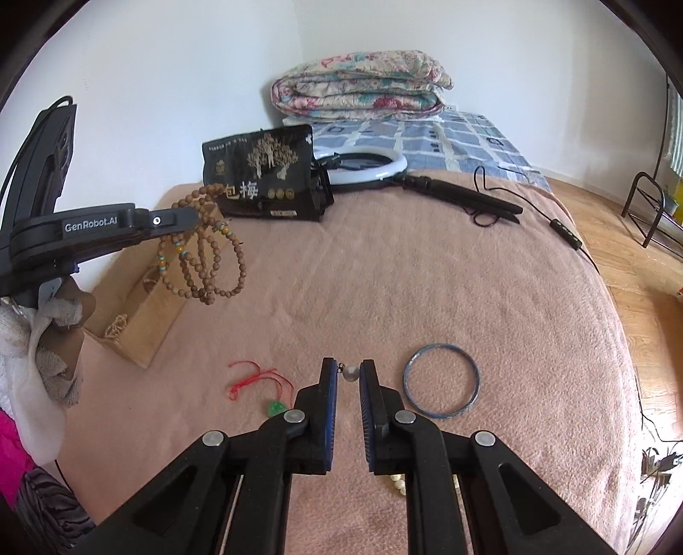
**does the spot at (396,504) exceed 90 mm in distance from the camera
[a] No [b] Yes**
[b]

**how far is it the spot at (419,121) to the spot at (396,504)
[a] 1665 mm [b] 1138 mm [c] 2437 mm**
[b]

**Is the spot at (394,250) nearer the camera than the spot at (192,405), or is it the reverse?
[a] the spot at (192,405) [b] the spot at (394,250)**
[a]

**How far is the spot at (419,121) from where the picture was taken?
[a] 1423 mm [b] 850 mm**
[b]

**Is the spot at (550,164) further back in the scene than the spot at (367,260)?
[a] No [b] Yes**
[b]

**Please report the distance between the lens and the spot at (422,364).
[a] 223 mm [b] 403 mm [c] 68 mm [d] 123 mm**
[a]

